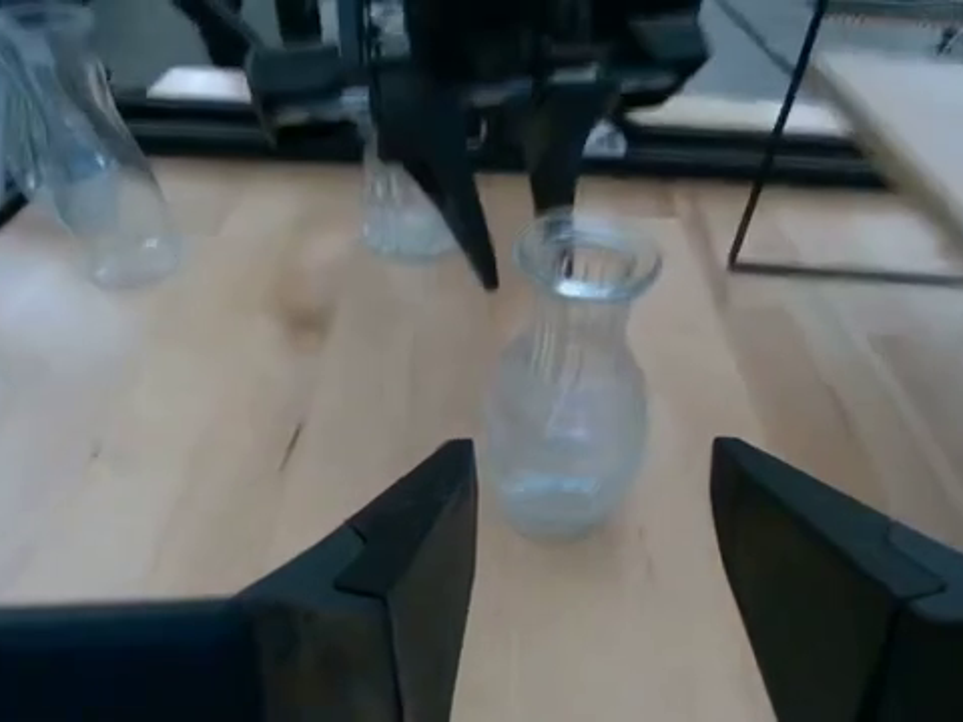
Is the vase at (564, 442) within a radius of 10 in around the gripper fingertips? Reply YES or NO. YES
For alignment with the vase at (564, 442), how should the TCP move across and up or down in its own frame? right 0.1 in / down 2.6 in
